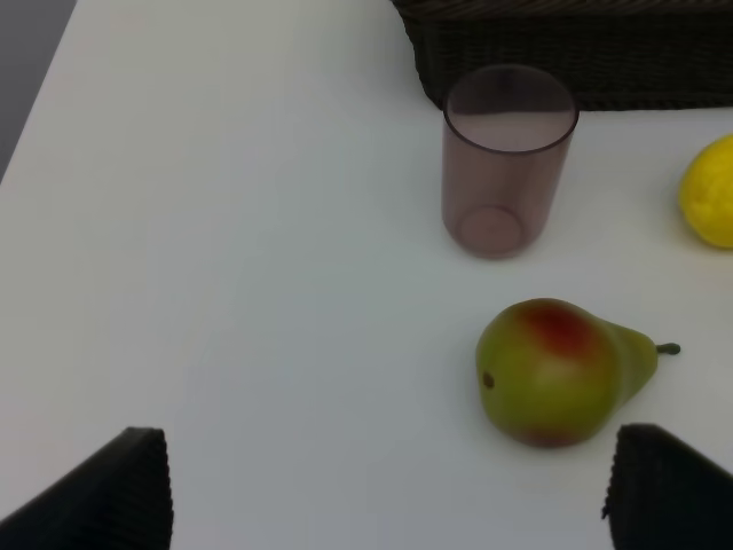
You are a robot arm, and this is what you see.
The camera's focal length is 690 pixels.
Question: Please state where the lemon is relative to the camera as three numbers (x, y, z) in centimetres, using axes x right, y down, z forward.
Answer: [16.9, -3.9, 34.9]

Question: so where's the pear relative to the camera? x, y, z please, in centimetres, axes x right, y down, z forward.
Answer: [7.6, 3.8, 27.6]

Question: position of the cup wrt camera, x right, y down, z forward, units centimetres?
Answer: [7.2, -7.7, 34.4]

